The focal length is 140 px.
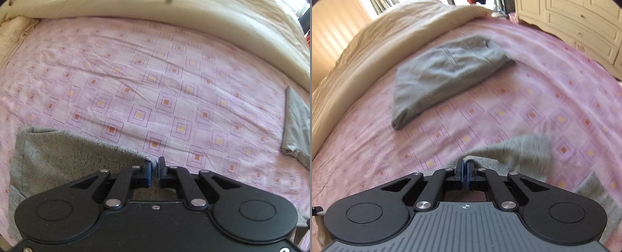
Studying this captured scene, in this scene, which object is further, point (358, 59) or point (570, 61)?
point (358, 59)

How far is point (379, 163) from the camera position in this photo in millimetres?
299

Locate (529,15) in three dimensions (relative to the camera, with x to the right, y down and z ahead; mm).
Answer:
(739, -1344, 1158)

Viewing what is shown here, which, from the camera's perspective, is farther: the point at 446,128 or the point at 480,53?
the point at 480,53

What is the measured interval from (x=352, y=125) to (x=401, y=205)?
52.4 cm

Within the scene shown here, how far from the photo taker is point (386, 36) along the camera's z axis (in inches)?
23.09

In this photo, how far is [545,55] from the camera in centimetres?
32.0

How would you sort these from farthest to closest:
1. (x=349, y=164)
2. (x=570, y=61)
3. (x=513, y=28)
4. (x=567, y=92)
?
(x=513, y=28)
(x=349, y=164)
(x=570, y=61)
(x=567, y=92)

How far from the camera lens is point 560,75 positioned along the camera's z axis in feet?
0.919

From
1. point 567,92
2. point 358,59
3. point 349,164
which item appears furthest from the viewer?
point 358,59

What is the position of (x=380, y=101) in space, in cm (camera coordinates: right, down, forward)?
(-27.8, -9.6, 40.9)

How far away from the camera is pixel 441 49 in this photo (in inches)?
15.24

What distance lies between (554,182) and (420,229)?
0.742ft

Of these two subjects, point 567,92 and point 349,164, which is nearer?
point 567,92

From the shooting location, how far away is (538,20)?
1.119m

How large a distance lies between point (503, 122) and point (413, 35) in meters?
0.500

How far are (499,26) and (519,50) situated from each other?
8.51 inches

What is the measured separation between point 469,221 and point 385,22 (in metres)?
1.057

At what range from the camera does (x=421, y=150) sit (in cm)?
28.5

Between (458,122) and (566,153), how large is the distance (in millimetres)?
215

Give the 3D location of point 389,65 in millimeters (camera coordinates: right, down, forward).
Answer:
(-300, -256, 474)

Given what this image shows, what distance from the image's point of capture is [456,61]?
34.0cm

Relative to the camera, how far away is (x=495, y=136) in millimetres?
256
